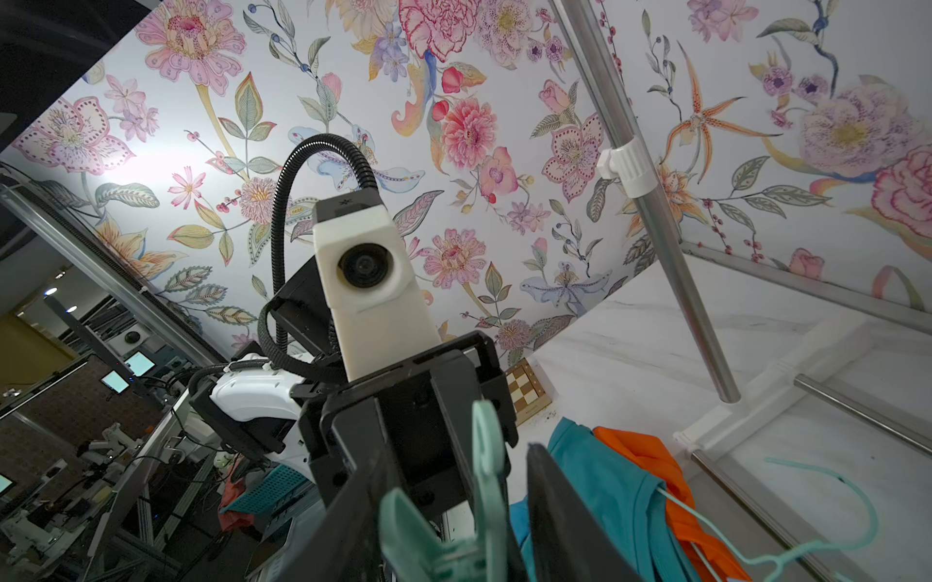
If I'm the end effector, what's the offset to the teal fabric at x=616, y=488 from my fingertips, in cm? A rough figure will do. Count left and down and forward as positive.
-18, 27, 17
